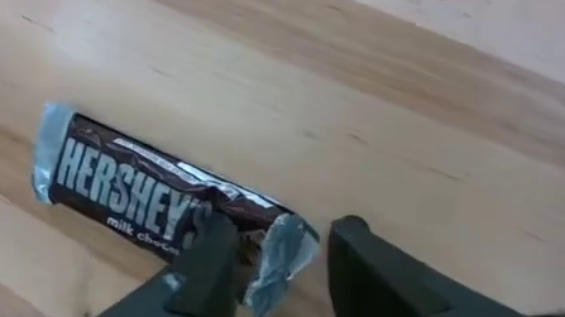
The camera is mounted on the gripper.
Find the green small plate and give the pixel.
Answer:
No green small plate visible.
Tell me how far into the scene the point at (537, 275) sits, measured from the camera. No need to be exact.
Answer:
About 4 inches.
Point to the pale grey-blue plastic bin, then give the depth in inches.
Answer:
Pale grey-blue plastic bin not visible.
